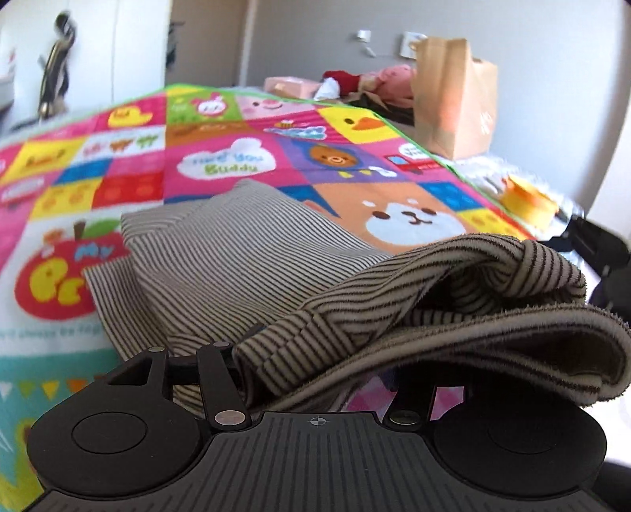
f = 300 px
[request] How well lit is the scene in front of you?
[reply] Brightly and evenly lit.
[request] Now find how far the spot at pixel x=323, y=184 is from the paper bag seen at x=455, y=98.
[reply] about 51cm
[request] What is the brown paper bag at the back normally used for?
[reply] It is normally used for carrying things such as shopping or food.
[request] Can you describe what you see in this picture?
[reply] My gripper is at a folded striped cloth on a colourful cartoon mat, with a brown paper bag and some other items in the background near a pale wall.
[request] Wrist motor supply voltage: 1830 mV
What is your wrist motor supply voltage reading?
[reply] 1830 mV
